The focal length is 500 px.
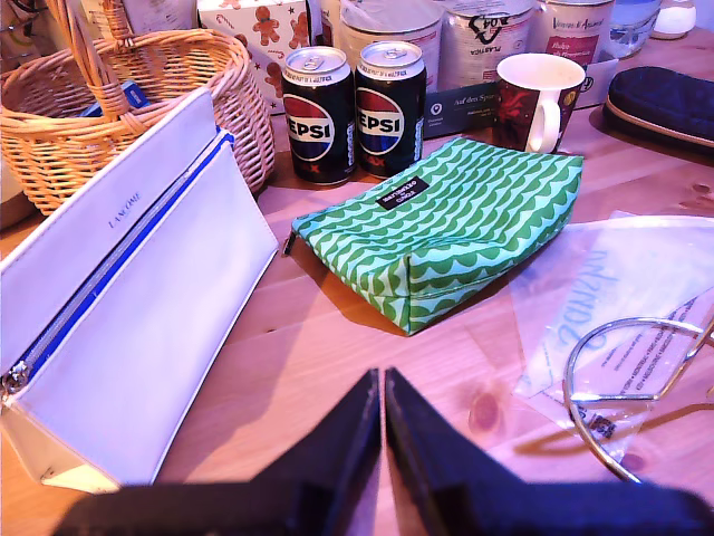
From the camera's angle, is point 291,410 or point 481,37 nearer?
point 291,410

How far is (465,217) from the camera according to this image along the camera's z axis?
420mm

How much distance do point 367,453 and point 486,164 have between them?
1.357 feet

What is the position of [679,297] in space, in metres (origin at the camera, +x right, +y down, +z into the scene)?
(0.232, 0.017, 0.374)

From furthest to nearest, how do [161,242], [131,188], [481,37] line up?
[481,37]
[161,242]
[131,188]

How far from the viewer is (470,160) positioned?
19.07 inches

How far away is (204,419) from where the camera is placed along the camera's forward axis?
328 millimetres

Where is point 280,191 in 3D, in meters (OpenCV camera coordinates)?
(-0.086, -0.085, 0.517)

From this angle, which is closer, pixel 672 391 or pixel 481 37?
pixel 672 391

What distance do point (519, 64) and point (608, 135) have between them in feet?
0.417

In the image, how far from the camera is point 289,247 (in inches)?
17.26

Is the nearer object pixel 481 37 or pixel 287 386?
pixel 287 386

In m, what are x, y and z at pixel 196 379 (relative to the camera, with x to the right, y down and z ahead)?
(-0.109, 0.068, 0.329)

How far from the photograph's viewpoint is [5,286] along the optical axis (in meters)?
0.204

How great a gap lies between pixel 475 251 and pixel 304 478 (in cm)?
30.4

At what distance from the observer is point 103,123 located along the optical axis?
1.283 feet

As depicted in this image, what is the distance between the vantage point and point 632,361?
1.119 ft

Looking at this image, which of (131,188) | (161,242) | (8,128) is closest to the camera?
(131,188)

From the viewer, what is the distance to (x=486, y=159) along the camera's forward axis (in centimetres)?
48.2

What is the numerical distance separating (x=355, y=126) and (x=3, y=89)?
1.036ft

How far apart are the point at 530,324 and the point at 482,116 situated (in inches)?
11.66

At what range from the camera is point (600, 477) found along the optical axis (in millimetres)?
290

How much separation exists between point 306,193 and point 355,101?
0.336 feet
